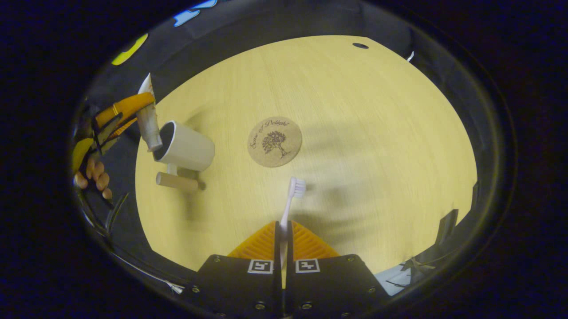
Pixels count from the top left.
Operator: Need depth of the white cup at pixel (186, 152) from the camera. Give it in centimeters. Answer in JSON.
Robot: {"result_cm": 18.4}
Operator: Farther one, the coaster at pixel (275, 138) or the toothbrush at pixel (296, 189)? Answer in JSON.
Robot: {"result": "coaster"}
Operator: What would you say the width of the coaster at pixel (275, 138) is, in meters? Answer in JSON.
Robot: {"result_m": 0.087}
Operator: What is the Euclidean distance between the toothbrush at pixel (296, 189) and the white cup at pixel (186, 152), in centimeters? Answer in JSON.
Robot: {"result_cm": 17.0}
